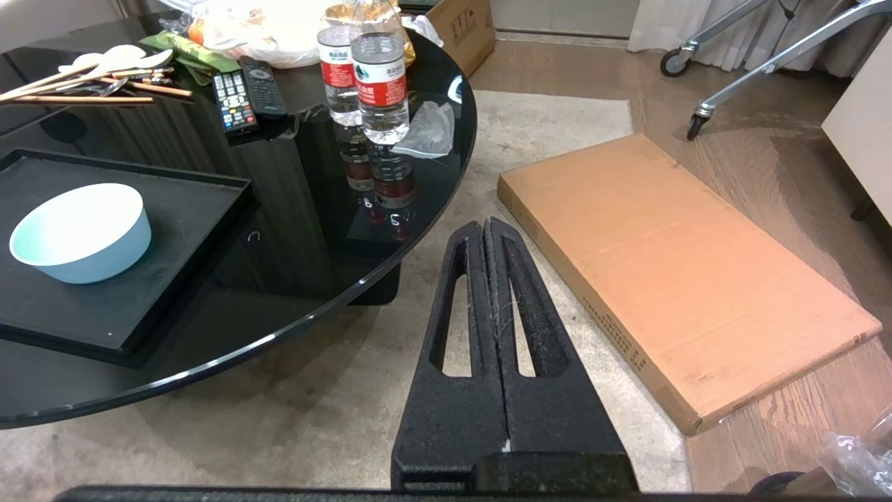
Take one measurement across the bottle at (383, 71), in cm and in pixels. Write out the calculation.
Actual size ≈ 6.3 cm
Opposite edges: (354, 73), (405, 70)
Size in pixels = √((405 - 354)² + (73 - 70)²) = 51 px
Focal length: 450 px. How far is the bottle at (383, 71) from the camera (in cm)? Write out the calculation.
Distance from the camera = focal length × actual size / size in pixels = 450 × 6.3 / 51 = 55.6 cm
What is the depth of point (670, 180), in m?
1.115
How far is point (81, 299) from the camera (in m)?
0.439
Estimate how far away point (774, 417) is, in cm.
80.6
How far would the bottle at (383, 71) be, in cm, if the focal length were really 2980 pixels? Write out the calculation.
Distance from the camera = focal length × actual size / size in pixels = 2980 × 6.3 / 51 = 368.1 cm
